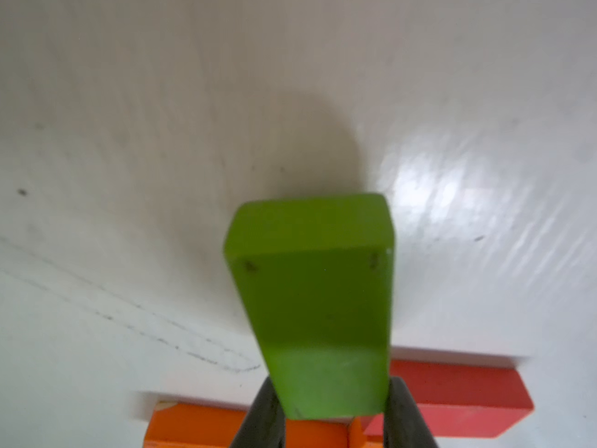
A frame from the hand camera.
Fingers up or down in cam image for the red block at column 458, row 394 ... down
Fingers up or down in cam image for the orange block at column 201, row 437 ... down
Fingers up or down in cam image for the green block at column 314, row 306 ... up
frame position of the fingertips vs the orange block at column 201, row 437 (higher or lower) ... higher
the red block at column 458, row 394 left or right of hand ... right
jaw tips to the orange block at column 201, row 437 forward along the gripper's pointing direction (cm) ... 1.3
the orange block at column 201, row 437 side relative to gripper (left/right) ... left
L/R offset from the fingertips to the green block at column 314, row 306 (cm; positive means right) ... -0.4
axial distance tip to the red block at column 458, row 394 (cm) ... 1.0
